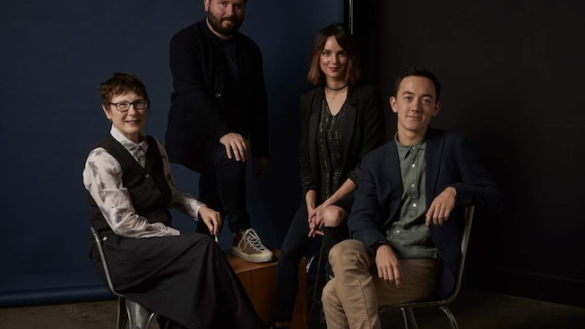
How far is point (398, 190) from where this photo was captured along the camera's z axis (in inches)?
127

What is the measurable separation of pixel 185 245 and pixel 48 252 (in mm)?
1826

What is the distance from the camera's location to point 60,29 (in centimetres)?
445

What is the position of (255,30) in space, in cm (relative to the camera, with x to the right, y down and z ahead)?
(-23, -83, 469)

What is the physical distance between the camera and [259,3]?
4662 millimetres

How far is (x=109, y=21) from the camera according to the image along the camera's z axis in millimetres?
4507

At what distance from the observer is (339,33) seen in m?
3.68

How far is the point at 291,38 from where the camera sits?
4.72m

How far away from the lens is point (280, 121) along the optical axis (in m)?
4.80

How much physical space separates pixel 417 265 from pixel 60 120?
245cm

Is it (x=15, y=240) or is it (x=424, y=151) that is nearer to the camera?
(x=424, y=151)

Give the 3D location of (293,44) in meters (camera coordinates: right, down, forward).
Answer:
(0.01, -0.75, 4.72)

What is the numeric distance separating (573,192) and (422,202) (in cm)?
148

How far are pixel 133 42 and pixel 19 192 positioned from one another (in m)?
1.11

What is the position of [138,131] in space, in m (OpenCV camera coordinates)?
(-0.67, -0.14, 3.30)

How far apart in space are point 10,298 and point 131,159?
1782mm

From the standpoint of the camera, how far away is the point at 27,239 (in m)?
4.55

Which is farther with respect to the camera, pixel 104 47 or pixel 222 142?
pixel 104 47

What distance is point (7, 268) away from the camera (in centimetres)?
454

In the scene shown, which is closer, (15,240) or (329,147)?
(329,147)

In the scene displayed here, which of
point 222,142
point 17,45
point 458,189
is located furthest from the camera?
point 17,45

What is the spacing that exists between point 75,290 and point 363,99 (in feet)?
7.10

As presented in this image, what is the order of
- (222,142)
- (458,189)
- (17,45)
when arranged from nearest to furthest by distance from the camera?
(458,189), (222,142), (17,45)
